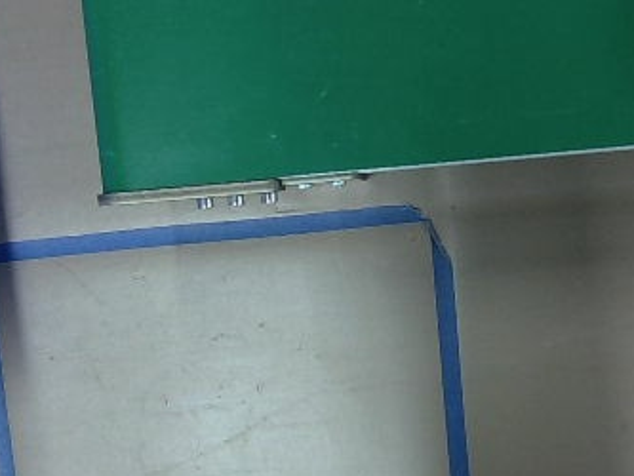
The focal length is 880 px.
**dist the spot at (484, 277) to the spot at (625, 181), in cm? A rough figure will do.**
The segment joining the spot at (484, 277) and the spot at (625, 181) has a length of 9 cm.

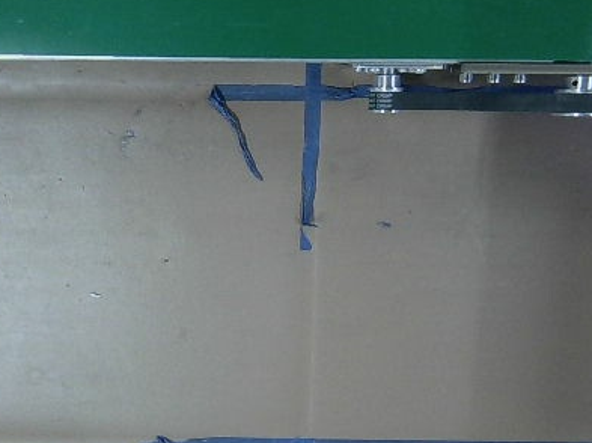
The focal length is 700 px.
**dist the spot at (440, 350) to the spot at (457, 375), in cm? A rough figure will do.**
The segment joining the spot at (440, 350) and the spot at (457, 375) has a length of 2 cm.

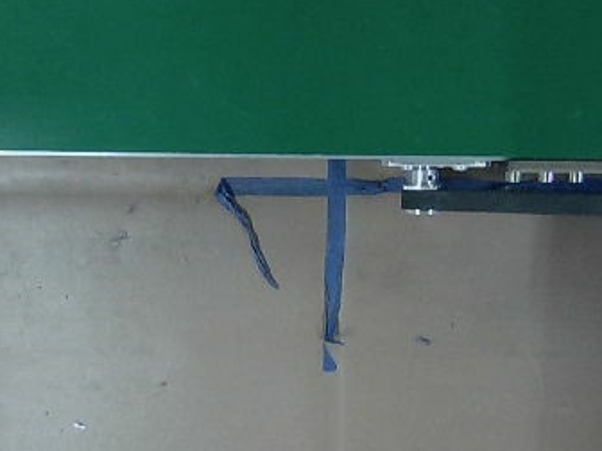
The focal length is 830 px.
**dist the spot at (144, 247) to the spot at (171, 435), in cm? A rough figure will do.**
The segment joining the spot at (144, 247) and the spot at (171, 435) has a length of 11 cm.

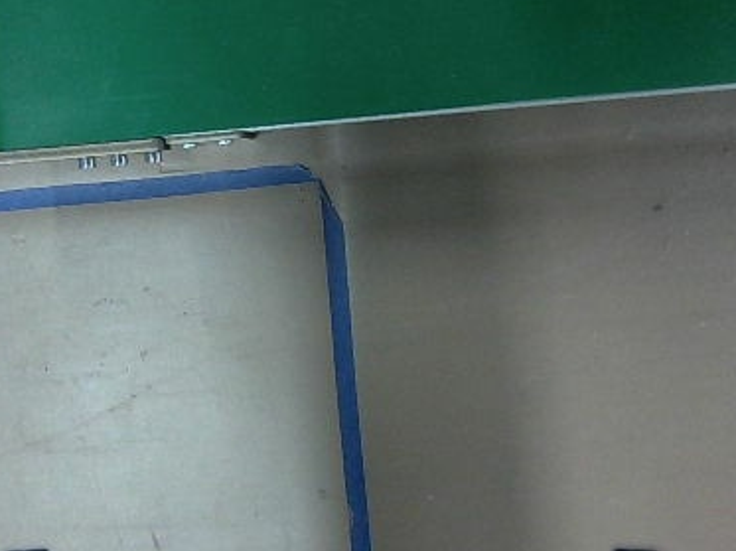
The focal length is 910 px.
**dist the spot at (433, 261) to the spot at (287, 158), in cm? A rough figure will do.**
The segment joining the spot at (433, 261) and the spot at (287, 158) has a length of 9 cm.

